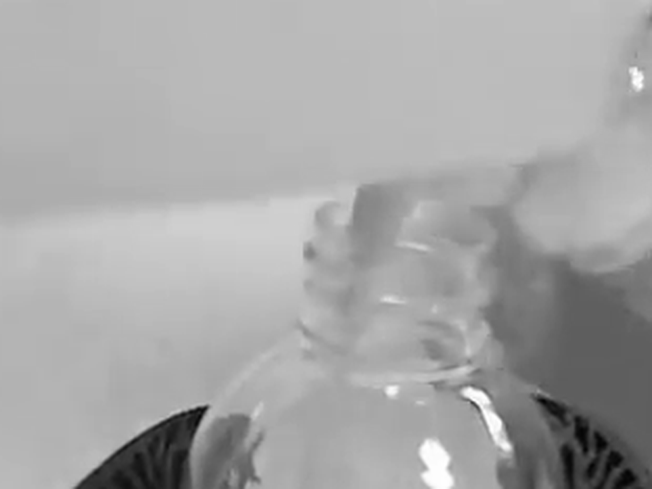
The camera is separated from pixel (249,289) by 298 mm.
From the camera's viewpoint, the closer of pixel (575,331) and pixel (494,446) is pixel (494,446).
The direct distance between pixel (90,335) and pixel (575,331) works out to 145 mm.
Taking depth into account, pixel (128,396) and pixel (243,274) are 55 mm apart.
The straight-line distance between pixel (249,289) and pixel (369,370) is 205 mm.
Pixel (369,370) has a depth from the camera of 95 mm.
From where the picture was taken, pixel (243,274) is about 303 mm away.
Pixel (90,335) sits 292 mm from the camera.
